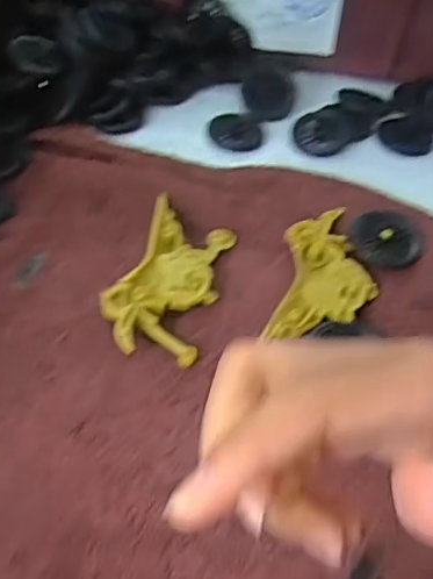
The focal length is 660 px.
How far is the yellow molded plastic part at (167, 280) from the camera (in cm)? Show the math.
Edges: (161, 194), (186, 367)
Physical span ≈ 8.9 cm
Apparent span = √((186 - 161)² + (367 - 194)²) = 175 px
Distance from the camera = focal length · physical span / apparent span = 660 · 8.9 / 175 = 33.6 cm
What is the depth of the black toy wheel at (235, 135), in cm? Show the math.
Edges: (207, 132), (263, 132)
Physical span ≈ 3.7 cm
Apparent span = 263 - 207 = 56 px
Distance from the camera = focal length · physical span / apparent span = 660 · 3.7 / 56 = 43.6 cm
